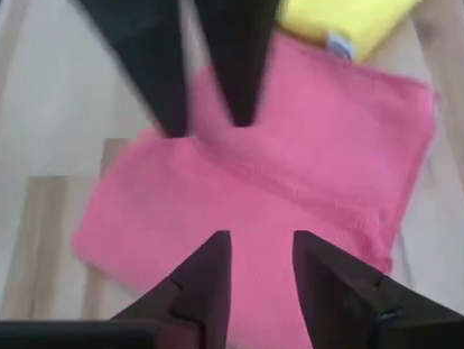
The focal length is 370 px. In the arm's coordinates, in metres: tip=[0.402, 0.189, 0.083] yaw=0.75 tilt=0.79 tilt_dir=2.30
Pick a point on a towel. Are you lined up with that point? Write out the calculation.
Towel: pixel (294, 190)
Where the gripper would land if lowered vertically: (243, 287)
Offset right in the picture: about 0.031 m
Offset up in the picture: about 0.056 m
Picture right, in the arm's axes = (cos(yaw), sin(yaw)) = (cos(0.75), sin(0.75)) = (0.732, 0.682)
Picture up, in the arm's axes = (-sin(yaw), cos(yaw)) = (-0.682, 0.732)
Move = offset right * picture right + offset up * picture up = 0.031 * (0.732, 0.682) + 0.056 * (-0.682, 0.732) = (-0.016, 0.062) m
New position = tip + move = (0.402, 0.189) + (-0.016, 0.062) = (0.386, 0.251) m
Length of the move = sqrt((-0.016)^2 + 0.062^2) = 0.064 m
Lined up (within 0.02 m)? 0.064 >= 0.02, so no
